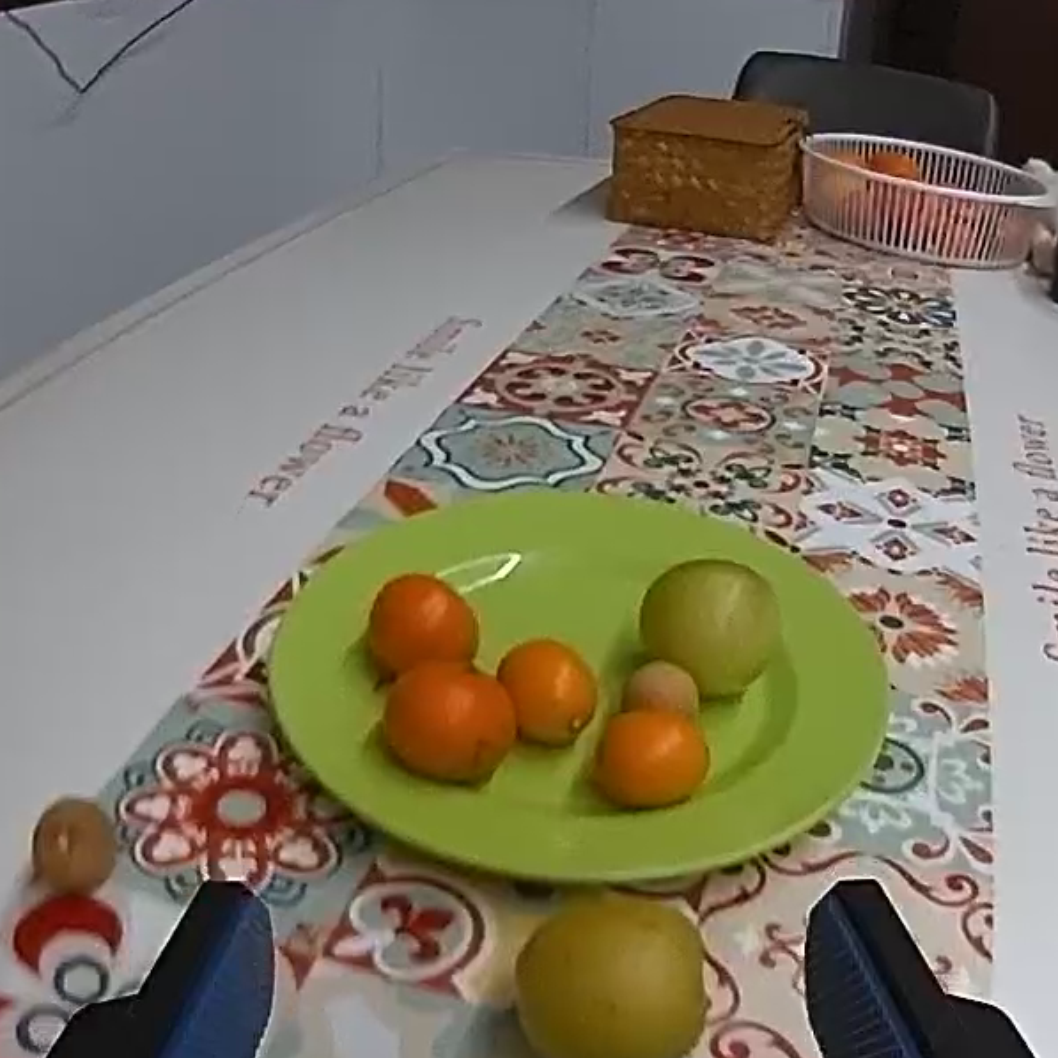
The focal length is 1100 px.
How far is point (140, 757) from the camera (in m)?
0.36
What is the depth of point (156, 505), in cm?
50.8
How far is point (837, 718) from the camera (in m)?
0.37
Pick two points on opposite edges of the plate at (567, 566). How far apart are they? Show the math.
Physical span ≈ 21.6 cm
Edge pixels: (269, 666), (886, 710)
Span in pixels = √((886 - 269)² + (710 - 666)²) = 619 px
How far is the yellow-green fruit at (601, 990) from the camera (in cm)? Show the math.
Physical span ≈ 4.5 cm
Edge pixels: (517, 995), (703, 984)
Span in pixels = √((703 - 517)² + (995 - 984)²) = 186 px
Depth = focal length · physical span / span in pixels = 1100 · 4.5 / 186 = 26.6 cm
